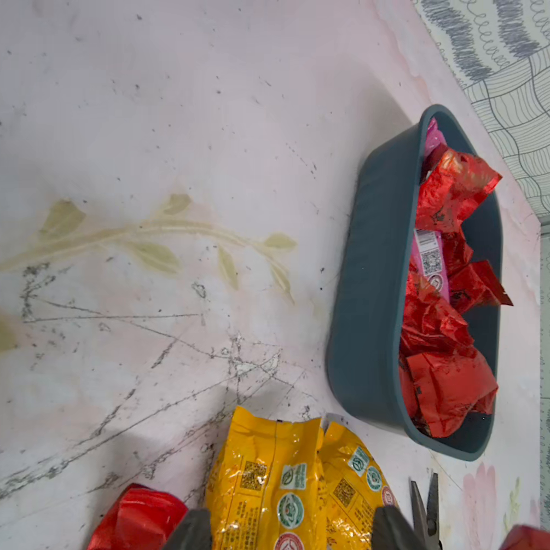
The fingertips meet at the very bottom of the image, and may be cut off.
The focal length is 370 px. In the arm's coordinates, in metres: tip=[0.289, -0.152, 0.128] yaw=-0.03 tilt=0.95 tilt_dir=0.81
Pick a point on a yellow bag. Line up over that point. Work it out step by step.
Yellow bag: pixel (268, 512)
Going straight down, the gripper lands at: (132, 467)
Offset right in the picture ≈ 0.059 m
Offset up in the picture ≈ -0.024 m
Picture right, in the arm's axes = (cos(yaw), sin(yaw)) = (cos(-0.03), sin(-0.03)) = (1.000, -0.030)
Picture up, in the arm's axes = (-sin(yaw), cos(yaw)) = (0.030, 1.000)
Move = offset right × picture right + offset up × picture up = 0.059 × (1.000, -0.030) + (-0.024) × (0.030, 1.000) = (0.058, -0.026) m
Goal = tip + move = (0.289, -0.152) + (0.058, -0.026) = (0.347, -0.178) m
Distance to move = √(0.058² + (-0.026)²) = 0.064 m
Lined up before the move (within 0.02 m)? 0.064 ≥ 0.02, so no
